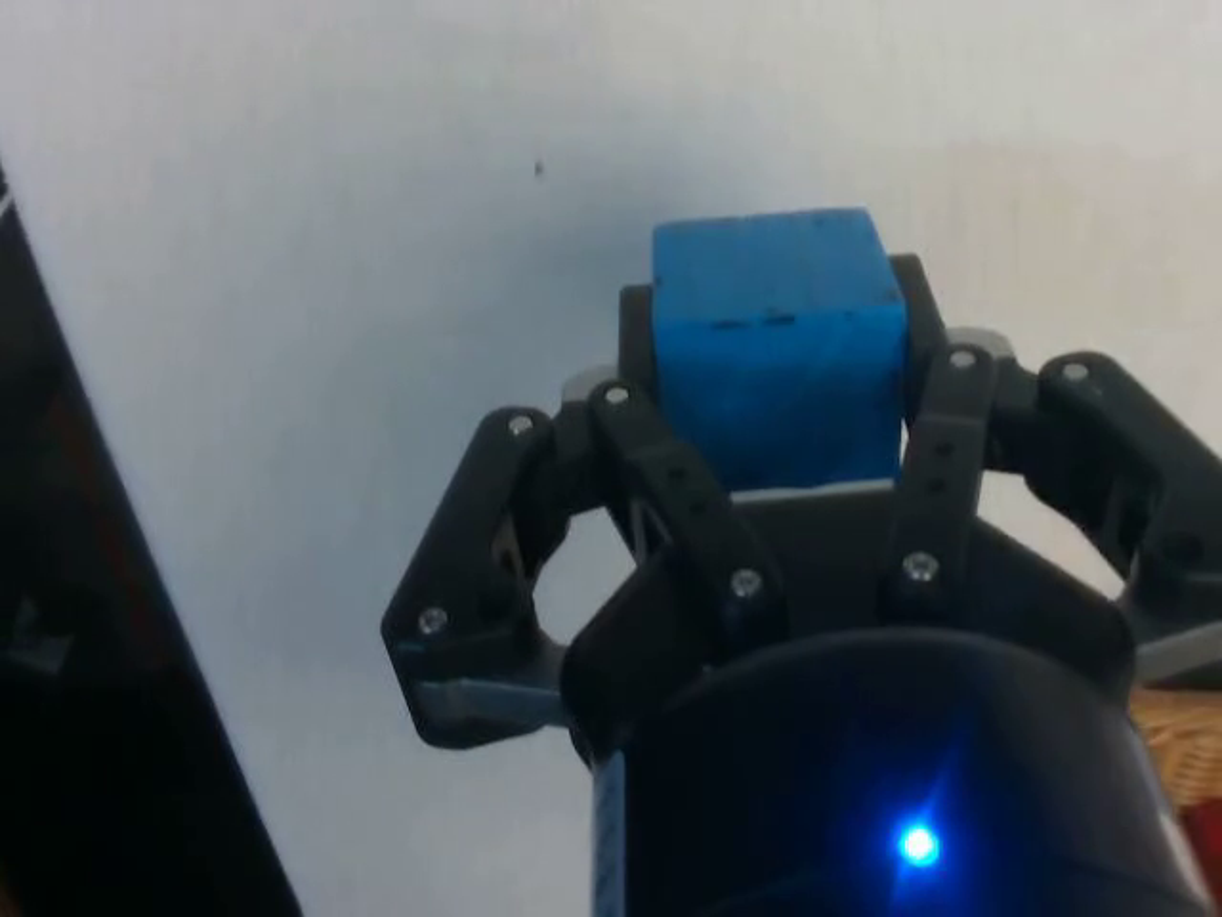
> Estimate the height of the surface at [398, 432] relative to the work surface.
It's 0.000 meters up.
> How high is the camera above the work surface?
The camera is at 0.331 meters.
